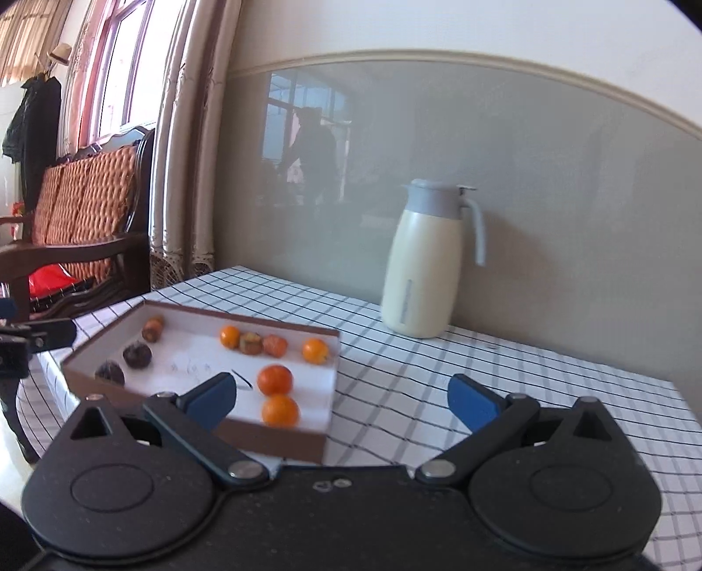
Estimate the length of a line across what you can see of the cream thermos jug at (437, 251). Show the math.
Real size ≈ 27.4 cm
Endpoints: (417, 338), (454, 184)
Size in pixels = √((454 − 417)² + (338 − 184)²) = 158 px
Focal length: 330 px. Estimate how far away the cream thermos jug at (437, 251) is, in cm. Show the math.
Distance = focal length × real size / size in pixels = 330 × 27.4 / 158 = 57.2 cm
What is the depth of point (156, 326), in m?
0.443
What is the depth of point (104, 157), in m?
0.924
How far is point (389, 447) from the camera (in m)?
0.327
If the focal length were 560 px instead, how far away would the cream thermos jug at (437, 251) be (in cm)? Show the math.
Distance = focal length × real size / size in pixels = 560 × 27.4 / 158 = 97.1 cm
